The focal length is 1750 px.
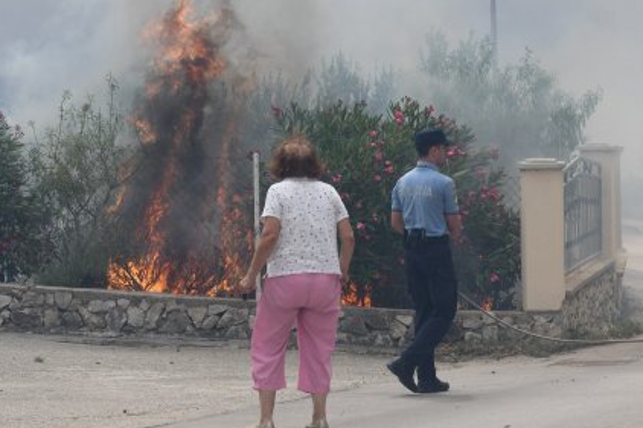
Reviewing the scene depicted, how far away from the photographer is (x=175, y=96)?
18.2 meters

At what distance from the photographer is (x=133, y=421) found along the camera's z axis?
1120 cm

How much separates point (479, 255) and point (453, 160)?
96 cm

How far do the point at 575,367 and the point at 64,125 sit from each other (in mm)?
7259

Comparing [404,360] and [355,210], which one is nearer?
[404,360]

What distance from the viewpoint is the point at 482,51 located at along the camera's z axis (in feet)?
119

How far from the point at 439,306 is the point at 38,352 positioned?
4438 mm

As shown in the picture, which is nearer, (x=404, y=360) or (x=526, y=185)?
(x=404, y=360)

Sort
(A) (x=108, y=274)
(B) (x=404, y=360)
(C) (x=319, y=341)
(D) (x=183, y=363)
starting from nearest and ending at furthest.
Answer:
(C) (x=319, y=341) → (B) (x=404, y=360) → (D) (x=183, y=363) → (A) (x=108, y=274)

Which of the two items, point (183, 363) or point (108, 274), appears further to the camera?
point (108, 274)

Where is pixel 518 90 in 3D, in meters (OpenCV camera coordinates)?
(4.02, -2.52, 35.50)

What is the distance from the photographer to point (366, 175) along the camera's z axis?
16253 mm

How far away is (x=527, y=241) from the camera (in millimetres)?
15445

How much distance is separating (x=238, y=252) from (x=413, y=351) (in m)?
5.14

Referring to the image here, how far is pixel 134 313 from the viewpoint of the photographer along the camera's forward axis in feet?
53.1

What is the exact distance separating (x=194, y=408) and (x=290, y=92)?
29.8 feet

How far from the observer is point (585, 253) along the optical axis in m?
19.1

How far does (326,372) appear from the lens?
33.4 feet

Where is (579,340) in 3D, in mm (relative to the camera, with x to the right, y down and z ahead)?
(2282, 1120, 15411)

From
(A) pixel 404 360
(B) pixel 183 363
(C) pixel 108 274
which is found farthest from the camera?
(C) pixel 108 274

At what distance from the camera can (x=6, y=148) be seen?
722 inches

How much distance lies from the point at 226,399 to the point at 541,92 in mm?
24486

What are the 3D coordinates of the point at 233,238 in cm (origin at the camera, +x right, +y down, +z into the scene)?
(-84, 23, 1698)
